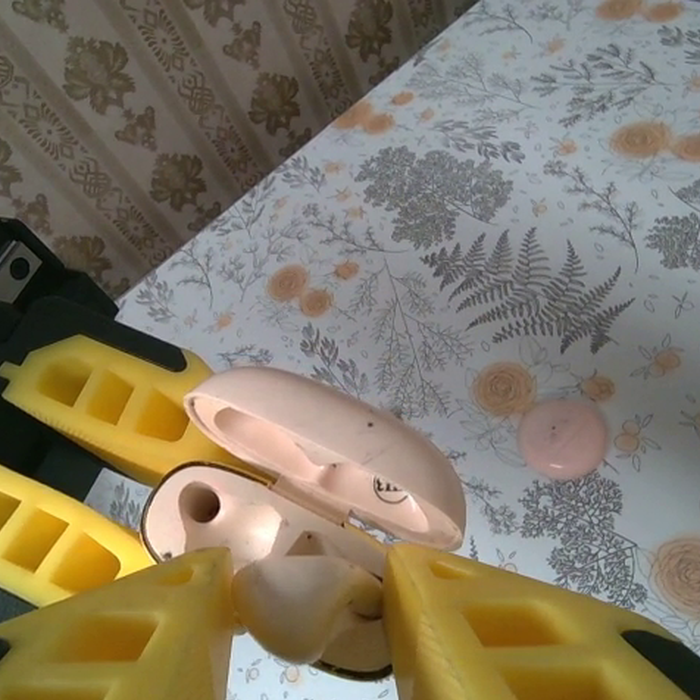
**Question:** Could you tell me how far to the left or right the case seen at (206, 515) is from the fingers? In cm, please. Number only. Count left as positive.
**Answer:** 2.0

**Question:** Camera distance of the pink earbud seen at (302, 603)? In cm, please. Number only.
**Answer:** 8.0

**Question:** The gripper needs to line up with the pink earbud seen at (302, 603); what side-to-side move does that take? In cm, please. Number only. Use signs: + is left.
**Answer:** 0.2

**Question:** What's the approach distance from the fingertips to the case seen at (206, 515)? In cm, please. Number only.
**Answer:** 1.6

